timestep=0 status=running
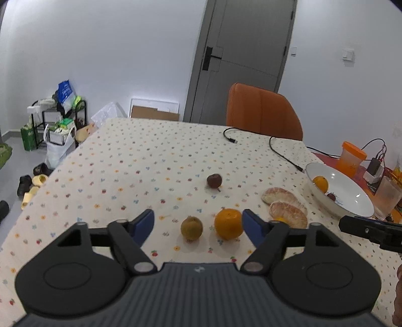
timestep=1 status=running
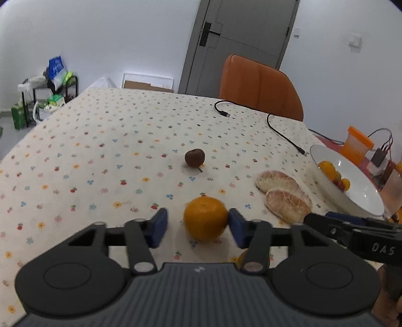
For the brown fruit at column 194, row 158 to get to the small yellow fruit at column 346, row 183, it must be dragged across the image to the right.
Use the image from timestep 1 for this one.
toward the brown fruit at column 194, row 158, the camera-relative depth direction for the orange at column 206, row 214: farther
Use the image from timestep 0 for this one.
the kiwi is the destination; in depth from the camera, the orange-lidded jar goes closer
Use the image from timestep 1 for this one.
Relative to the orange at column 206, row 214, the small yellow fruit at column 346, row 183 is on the right in the image.
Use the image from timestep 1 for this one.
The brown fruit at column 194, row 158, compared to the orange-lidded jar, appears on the left side in the image.
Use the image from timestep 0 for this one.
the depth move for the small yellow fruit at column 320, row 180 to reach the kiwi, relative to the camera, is closer
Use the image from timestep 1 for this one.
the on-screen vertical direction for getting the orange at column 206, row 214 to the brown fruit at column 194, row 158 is up
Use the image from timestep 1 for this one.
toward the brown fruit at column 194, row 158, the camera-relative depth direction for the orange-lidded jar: closer
